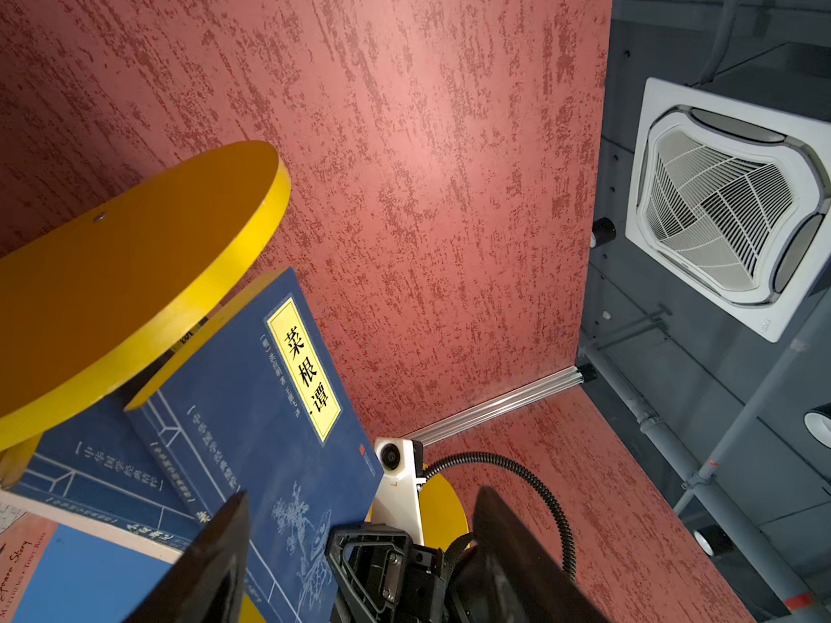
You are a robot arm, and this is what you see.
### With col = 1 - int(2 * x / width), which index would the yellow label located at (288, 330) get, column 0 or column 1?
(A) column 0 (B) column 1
B

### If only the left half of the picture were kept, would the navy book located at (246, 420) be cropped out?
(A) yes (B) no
B

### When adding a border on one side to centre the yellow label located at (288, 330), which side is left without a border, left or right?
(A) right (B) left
A

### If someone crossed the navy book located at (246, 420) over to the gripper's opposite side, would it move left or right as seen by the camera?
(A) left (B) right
B

